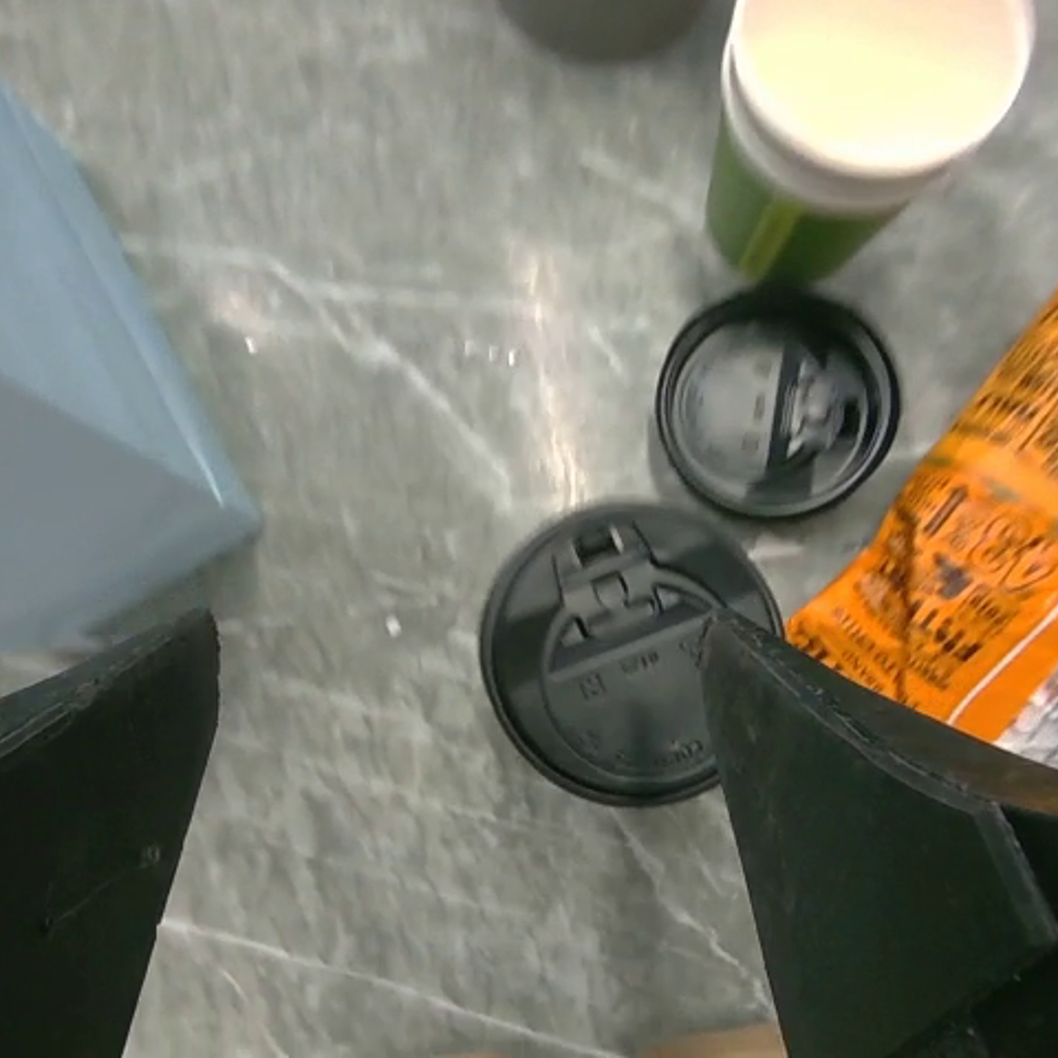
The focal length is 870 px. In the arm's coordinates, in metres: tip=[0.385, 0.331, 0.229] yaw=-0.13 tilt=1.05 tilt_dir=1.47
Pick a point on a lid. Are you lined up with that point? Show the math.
Lid: pixel (598, 607)
Spot straight below the gripper: (492, 649)
Offset right in the image ~ 0.031 m
Offset up in the image ~ 0.012 m
Image right, in the arm's axes = (cos(yaw), sin(yaw)) = (cos(-0.13), sin(-0.13)) = (0.992, -0.130)
Image up, in the arm's axes = (-sin(yaw), cos(yaw)) = (0.130, 0.992)
Move = offset right * image right + offset up * image up = 0.031 * (0.992, -0.130) + 0.012 * (0.130, 0.992) = (0.032, 0.008) m
Goal = tip + move = (0.385, 0.331) + (0.032, 0.008) = (0.417, 0.339) m
Length of the move = sqrt(0.032**2 + 0.008**2) = 0.033 m
Lined up (within 0.02 m)? 0.033 >= 0.02, so no
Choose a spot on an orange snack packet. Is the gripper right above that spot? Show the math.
Orange snack packet: pixel (1019, 549)
Spot straight below the gripper: (492, 649)
Offset right in the image ~ 0.190 m
Offset up in the image ~ 0.038 m
Image right, in the arm's axes = (cos(yaw), sin(yaw)) = (cos(-0.13), sin(-0.13)) = (0.992, -0.130)
Image up, in the arm's axes = (-sin(yaw), cos(yaw)) = (0.130, 0.992)
Move = offset right * image right + offset up * image up = 0.190 * (0.992, -0.130) + 0.038 * (0.130, 0.992) = (0.193, 0.013) m
Goal = tip + move = (0.385, 0.331) + (0.193, 0.013) = (0.578, 0.344) m
Length of the move = sqrt(0.193**2 + 0.013**2) = 0.193 m
Lined up (within 0.02 m)? 0.193 >= 0.02, so no
